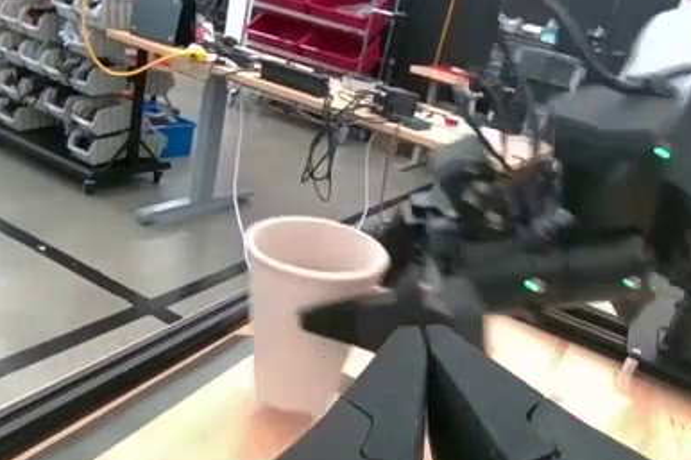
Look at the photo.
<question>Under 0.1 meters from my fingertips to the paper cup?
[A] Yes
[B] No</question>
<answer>[B] No</answer>
